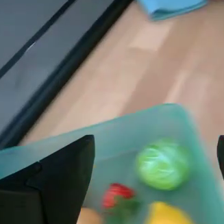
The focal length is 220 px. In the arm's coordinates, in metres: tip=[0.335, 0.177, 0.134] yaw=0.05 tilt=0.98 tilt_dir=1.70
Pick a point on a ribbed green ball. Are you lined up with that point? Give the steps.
Ribbed green ball: at (163, 164)
Where the gripper would land, going straight down: (165, 201)
Error right in the image ≈ 0.001 m
Error up in the image ≈ 0.029 m
Image right, in the arm's axes = (cos(yaw), sin(yaw)) = (cos(0.05), sin(0.05)) = (0.999, 0.050)
Image up, in the arm's axes = (-sin(yaw), cos(yaw)) = (-0.050, 0.999)
Move = error right × image right + error up × image up = 0.001 × (0.999, 0.050) + 0.029 × (-0.050, 0.999) = (0.000, 0.029) m
Goal = tip + move = (0.335, 0.177) + (0.000, 0.029) = (0.335, 0.206) m
Length of the move = √(0.000² + 0.029²) = 0.029 m
Lined up (within 0.02 m)? 0.029 ≥ 0.02, so no
